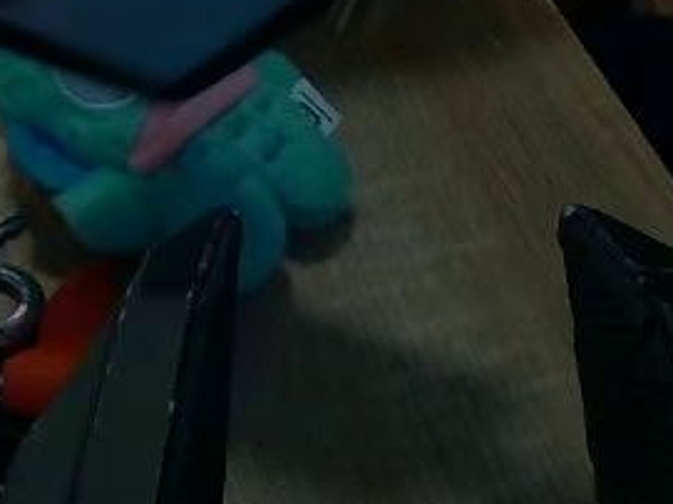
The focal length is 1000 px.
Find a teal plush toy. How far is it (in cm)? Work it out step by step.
Position in the image: (130, 167)
Endpoints: (10, 157), (347, 176)
Apparent span = √((347 − 10)² + (176 − 157)²) = 338 px
Real span ≈ 8.9 cm
Distance from the camera = focal length × real span / apparent span = 1000 × 8.9 / 338 = 26.3 cm
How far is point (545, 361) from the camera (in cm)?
27.2
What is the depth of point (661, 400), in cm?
8.3
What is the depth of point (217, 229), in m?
0.107
